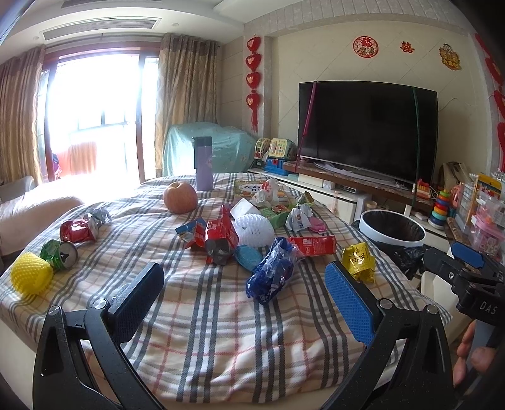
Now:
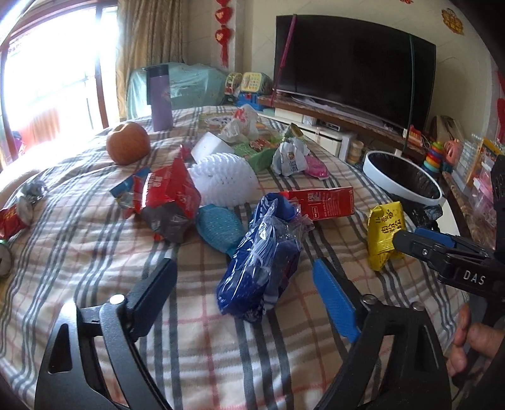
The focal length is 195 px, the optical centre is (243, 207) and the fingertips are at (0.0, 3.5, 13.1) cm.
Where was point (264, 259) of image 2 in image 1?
[272, 266]
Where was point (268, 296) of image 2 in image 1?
[273, 284]
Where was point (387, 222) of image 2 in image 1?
[356, 255]
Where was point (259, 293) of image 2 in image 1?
[268, 285]
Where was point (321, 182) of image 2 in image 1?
[320, 234]
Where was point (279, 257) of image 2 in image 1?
[279, 266]
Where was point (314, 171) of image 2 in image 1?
[315, 228]
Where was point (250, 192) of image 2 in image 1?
[269, 239]
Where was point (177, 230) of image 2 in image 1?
[222, 258]
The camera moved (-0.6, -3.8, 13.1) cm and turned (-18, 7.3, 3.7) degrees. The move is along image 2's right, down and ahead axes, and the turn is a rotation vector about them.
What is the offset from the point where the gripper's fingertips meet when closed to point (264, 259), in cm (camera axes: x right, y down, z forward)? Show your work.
Match in image 1: (272, 266)
Lens distortion: small
Without the rotation = (272, 266) rotated by (18, -7.3, -3.7) degrees = (248, 202)
Parallax in y = 202 - 259 = -57 px
Pixels from centre = 202 - 207 = -5 px
Depth = (focal length * move down - pixels from centre * move ahead) / parallax = (195 * (-3.8) - (-5) * 13.1) / (-57) = (-741 - (-65.5)) / (-57) = -675.5 / (-57) = 11.9 cm
Right of the camera = (x - centre x) * depth / focal length = (264 - 243) * 11.9 / 195 = 1.3 cm
Down from the camera = (y - centre y) * depth / focal length = (259 - 207) * 11.9 / 195 = 3.2 cm
From the fingertips = (right, down, depth) - fingertips = (1.3, 3.2, 11.9) - (0.0, 3.5, 13.1) = (1.3, -0.3, -1.2) cm
Between the fingers? yes
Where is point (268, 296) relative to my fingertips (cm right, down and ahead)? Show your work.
Match in image 1: (273, 284)
Lens distortion: small
Without the rotation = (273, 284) rotated by (18, -7.3, -3.7) degrees = (249, 217)
Parallax in y = 217 - 296 = -79 px
Pixels from centre = 217 - 207 = 10 px
Depth = (focal length * move down - pixels from centre * move ahead) / parallax = (195 * (-3.8) - 10 * 13.1) / (-79) = (-741 - 131) / (-79) = -872 / (-79) = 11.0 cm
Right of the camera: about 1.5 cm
Down from the camera: about 5.4 cm
From the fingertips = (right, down, depth) - fingertips = (1.5, 5.4, 11.0) - (0.0, 3.5, 13.1) = (1.5, 1.9, -2.1) cm
Between the fingers? maybe
